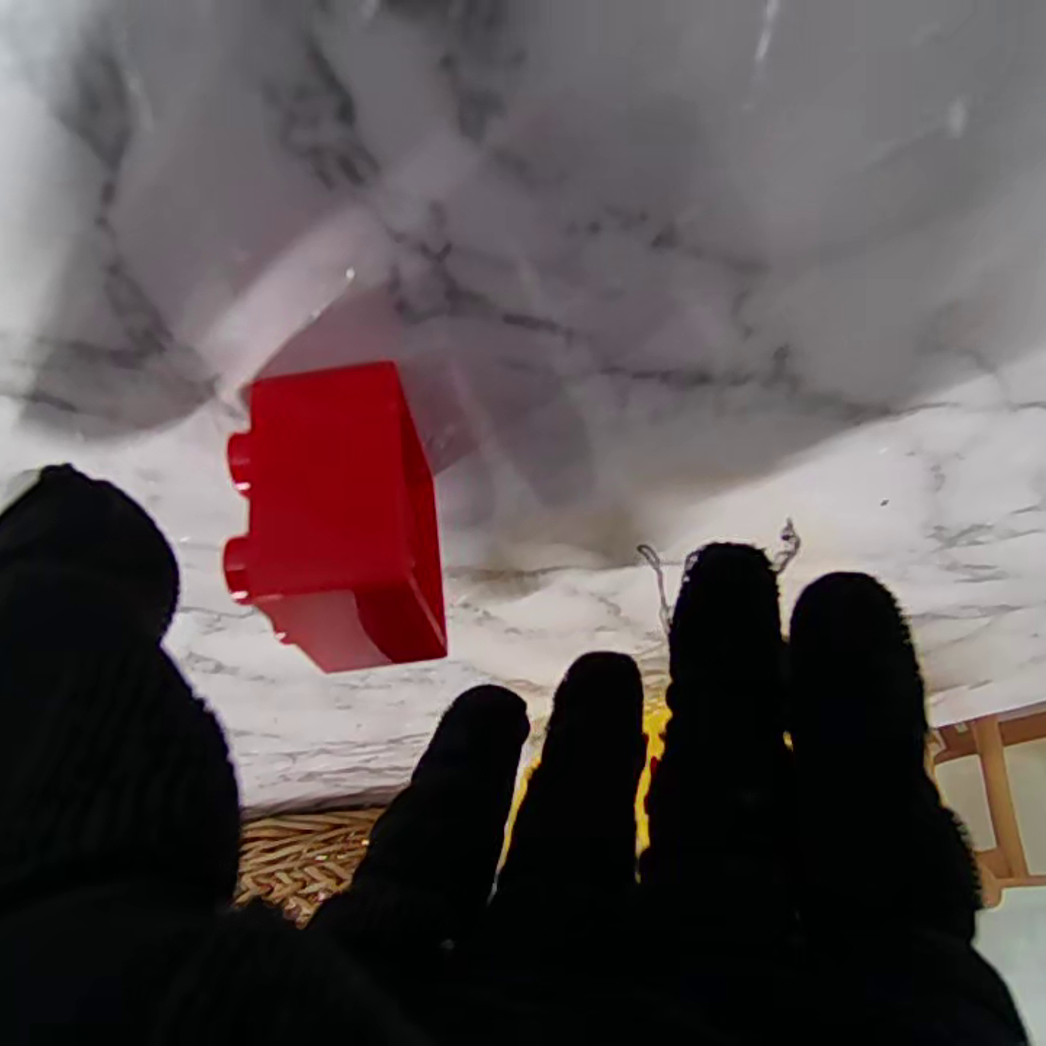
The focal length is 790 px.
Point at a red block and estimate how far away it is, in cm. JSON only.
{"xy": [337, 568], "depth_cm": 9.3}
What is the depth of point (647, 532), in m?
0.164
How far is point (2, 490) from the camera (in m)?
0.118
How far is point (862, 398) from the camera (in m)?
0.129
